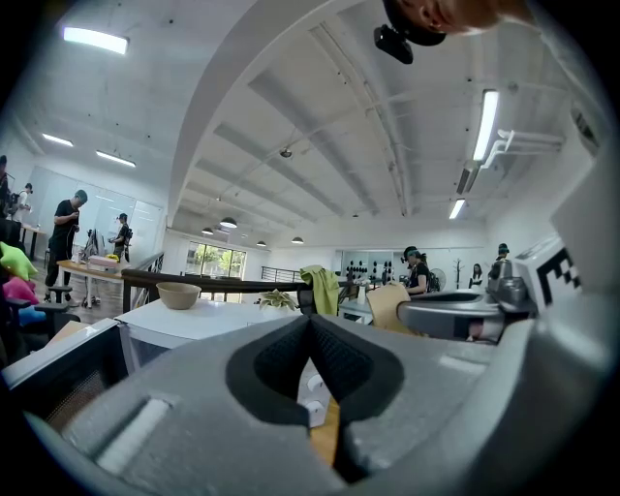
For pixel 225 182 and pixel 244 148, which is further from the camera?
pixel 225 182

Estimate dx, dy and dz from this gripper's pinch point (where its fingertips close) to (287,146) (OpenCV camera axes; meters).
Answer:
(-0.355, -1.580, 1.919)

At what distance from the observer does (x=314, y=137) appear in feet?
7.613

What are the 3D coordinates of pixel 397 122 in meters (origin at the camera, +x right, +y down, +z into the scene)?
(1.359, -1.878, 1.657)

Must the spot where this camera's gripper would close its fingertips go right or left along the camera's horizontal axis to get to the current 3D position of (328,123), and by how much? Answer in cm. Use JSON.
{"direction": "right", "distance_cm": 30.7}

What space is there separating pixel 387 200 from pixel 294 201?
3041mm

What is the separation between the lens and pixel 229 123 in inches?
81.30

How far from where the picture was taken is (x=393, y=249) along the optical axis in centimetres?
459.1

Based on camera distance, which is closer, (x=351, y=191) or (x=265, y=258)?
(x=351, y=191)

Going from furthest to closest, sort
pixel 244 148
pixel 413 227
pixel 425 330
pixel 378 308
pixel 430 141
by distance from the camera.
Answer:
pixel 413 227, pixel 244 148, pixel 430 141, pixel 378 308, pixel 425 330

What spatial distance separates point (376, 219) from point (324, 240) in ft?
6.935

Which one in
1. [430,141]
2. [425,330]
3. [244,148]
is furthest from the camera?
[244,148]

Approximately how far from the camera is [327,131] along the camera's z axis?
2.194 m

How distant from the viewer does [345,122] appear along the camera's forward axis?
1946mm

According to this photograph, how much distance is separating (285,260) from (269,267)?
696 millimetres

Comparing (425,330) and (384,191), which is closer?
(425,330)

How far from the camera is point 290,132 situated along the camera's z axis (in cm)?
231.0

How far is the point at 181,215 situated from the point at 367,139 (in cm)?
627.1

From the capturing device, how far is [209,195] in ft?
12.992

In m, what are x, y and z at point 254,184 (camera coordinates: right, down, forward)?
(-1.620, -1.755, 3.978)

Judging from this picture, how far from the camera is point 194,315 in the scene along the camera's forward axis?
10.23 inches

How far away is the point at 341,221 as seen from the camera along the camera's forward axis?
5549 mm

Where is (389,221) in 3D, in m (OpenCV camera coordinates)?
(2.884, -0.818, 4.827)

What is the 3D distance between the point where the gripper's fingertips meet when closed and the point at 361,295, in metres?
1.891

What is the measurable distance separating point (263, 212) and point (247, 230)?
1195 millimetres

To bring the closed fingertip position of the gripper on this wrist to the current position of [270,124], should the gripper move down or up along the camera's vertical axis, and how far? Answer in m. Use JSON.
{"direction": "up", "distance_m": 2.201}

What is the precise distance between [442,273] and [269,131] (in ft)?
19.606
